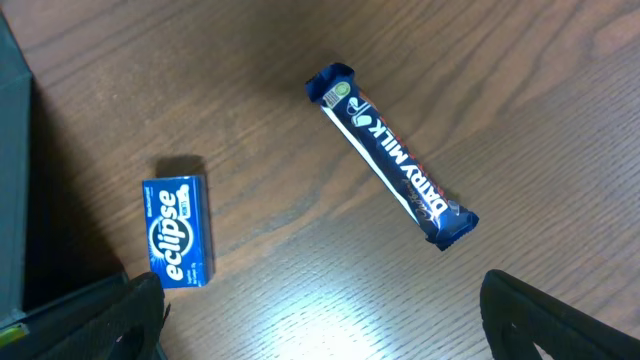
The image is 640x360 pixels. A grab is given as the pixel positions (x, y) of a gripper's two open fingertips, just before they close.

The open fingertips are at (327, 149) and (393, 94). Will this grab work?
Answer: Yes

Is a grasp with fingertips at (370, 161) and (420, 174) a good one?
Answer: No

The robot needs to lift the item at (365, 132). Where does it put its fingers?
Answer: [[363, 176], [409, 136]]

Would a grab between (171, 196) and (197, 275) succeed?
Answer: No

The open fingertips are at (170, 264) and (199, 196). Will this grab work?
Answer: No

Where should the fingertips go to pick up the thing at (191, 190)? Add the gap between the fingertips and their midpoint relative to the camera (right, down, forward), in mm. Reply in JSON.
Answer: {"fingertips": [[185, 168], [196, 288]], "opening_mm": 89, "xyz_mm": [-93, 37, 239]}

